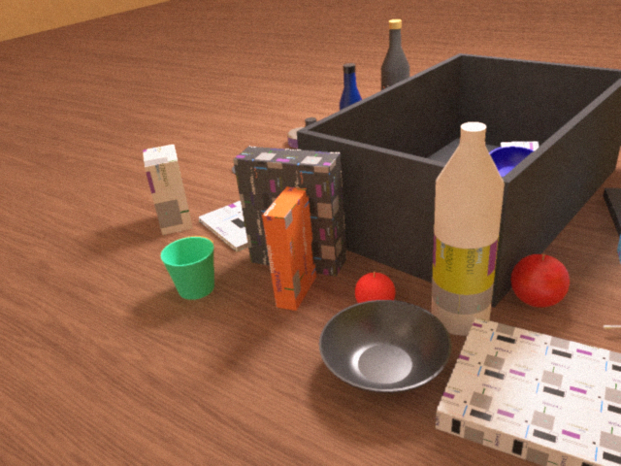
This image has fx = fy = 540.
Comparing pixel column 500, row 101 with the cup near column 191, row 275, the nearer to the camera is the cup near column 191, row 275.
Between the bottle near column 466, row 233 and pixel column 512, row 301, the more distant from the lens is pixel column 512, row 301.
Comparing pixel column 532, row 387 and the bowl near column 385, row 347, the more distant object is the bowl near column 385, row 347.
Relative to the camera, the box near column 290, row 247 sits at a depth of 33.1 in.
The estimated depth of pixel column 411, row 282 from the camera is 36.8 in.
